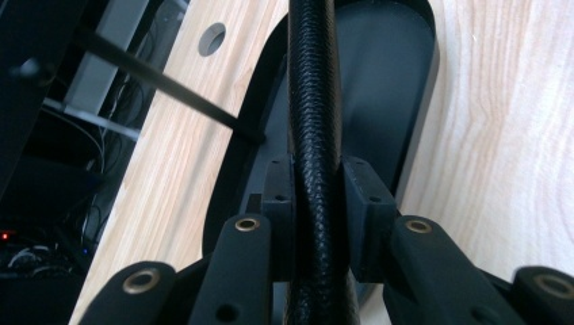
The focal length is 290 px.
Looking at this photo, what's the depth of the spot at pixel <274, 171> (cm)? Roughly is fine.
10 cm
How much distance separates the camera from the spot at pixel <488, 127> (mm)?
193 mm
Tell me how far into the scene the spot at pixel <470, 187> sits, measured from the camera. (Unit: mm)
190 mm
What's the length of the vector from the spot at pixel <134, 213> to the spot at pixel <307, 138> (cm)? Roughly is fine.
34 cm
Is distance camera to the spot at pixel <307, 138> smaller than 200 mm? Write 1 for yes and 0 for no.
1
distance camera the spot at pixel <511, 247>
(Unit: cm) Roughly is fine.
17 cm
